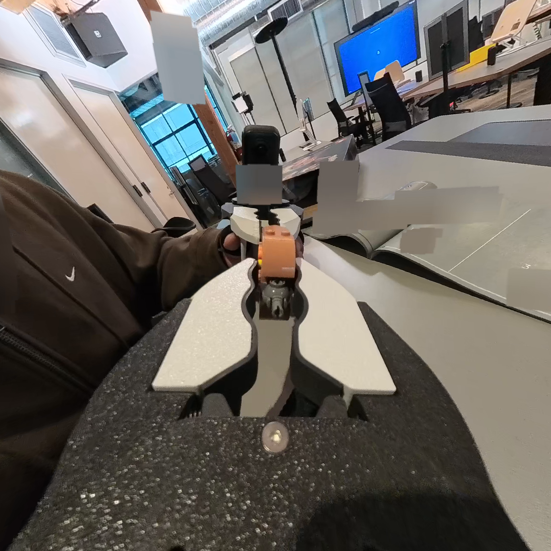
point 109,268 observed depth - 35.0 cm
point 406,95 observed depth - 240.8 cm
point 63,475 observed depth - 4.7 cm
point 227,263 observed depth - 33.3 cm
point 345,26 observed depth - 484.9 cm
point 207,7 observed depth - 341.2 cm
